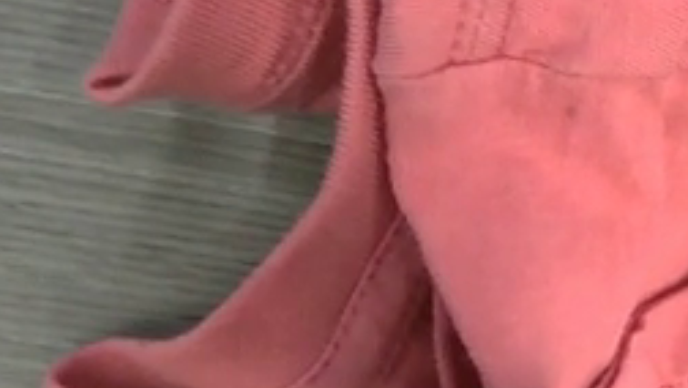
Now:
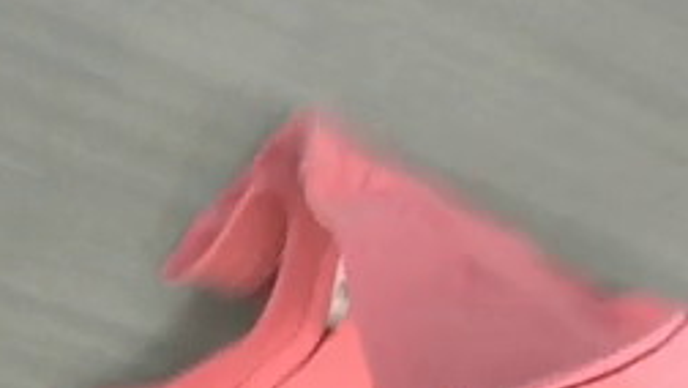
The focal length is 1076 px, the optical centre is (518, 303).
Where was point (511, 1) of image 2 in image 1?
out of view
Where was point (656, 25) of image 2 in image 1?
out of view
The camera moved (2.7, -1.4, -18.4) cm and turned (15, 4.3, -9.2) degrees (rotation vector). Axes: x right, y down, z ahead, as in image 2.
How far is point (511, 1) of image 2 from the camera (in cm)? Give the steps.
Match in image 1: out of view, so can't triangulate
Depth ≈ 40.5 cm
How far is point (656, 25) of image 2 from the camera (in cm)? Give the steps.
Match in image 1: out of view, so can't triangulate
Depth ≈ 42.7 cm
